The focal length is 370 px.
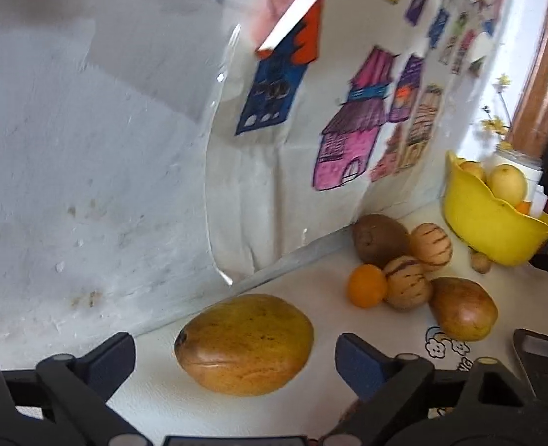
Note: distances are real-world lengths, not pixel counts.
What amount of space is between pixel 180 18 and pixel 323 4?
77mm

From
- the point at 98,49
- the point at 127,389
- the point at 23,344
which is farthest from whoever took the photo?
the point at 127,389

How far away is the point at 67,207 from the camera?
12.4 cm

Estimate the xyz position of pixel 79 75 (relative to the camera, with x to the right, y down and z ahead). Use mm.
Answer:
(-63, -50, 101)

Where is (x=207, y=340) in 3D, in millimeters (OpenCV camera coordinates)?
(-29, 53, 157)

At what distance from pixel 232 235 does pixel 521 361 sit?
12.04 inches

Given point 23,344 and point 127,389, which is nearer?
point 23,344

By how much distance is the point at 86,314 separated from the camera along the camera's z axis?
157 mm

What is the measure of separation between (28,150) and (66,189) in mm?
23

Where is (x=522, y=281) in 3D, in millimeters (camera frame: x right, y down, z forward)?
(383, 80, 460)

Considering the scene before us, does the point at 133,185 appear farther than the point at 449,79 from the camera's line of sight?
No

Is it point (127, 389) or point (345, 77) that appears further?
point (345, 77)

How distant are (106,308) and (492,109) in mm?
600

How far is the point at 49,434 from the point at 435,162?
0.53 metres

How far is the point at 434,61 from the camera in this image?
0.30 meters

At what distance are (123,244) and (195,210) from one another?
4.1 centimetres

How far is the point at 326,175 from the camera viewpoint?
0.834 ft

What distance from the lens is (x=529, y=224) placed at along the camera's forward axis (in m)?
0.39

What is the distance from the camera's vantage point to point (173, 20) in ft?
0.38

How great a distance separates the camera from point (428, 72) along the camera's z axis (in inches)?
11.70

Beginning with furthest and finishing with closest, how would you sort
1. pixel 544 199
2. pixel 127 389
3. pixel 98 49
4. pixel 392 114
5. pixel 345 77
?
pixel 544 199
pixel 392 114
pixel 345 77
pixel 127 389
pixel 98 49

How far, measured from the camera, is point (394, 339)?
10.44 inches

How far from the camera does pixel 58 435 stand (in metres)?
0.05
